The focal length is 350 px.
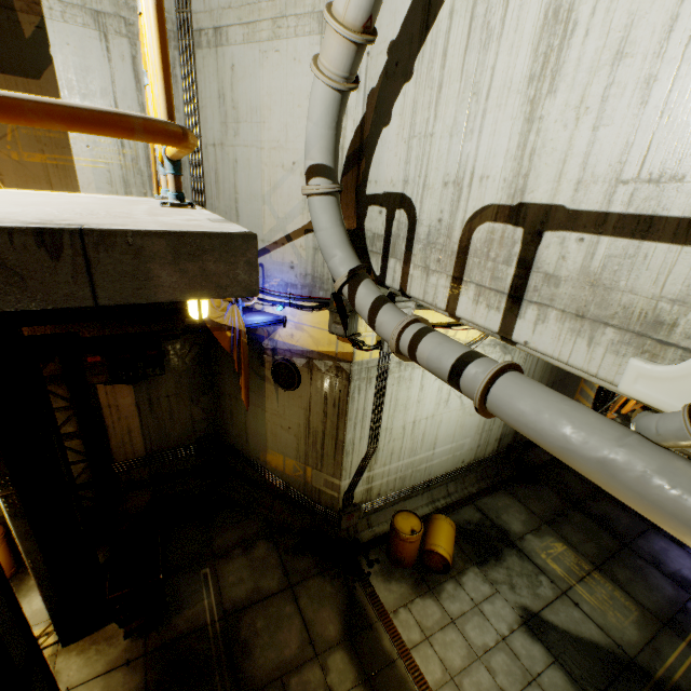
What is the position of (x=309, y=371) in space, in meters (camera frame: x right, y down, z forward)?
(-0.83, 0.61, 7.91)

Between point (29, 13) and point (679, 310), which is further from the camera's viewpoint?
point (29, 13)

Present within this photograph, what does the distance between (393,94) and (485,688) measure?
10.6 meters

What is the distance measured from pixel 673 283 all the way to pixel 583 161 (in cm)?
124

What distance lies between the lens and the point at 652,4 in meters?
2.44

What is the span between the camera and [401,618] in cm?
774

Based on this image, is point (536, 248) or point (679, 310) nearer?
point (679, 310)

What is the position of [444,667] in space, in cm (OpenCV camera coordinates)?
(199, 650, 697)

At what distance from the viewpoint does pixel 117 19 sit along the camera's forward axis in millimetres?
6180

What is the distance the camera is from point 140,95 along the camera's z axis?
671 cm

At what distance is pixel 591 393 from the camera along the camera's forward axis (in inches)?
536

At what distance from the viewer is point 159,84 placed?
6.15 ft

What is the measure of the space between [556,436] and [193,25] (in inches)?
351

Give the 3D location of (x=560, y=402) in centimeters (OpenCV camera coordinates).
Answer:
(185, 49, 296)

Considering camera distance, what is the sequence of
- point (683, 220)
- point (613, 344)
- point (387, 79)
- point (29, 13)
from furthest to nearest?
point (29, 13) → point (387, 79) → point (613, 344) → point (683, 220)

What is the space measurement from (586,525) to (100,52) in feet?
54.0

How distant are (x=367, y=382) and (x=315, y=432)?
1.92 metres

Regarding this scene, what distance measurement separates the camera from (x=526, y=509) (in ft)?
35.6

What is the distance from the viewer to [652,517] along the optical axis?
235cm

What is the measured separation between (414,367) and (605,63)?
20.3 ft

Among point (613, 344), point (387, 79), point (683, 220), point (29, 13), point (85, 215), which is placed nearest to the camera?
point (85, 215)

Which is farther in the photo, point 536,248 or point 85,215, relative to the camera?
point 536,248

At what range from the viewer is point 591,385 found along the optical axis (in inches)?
526
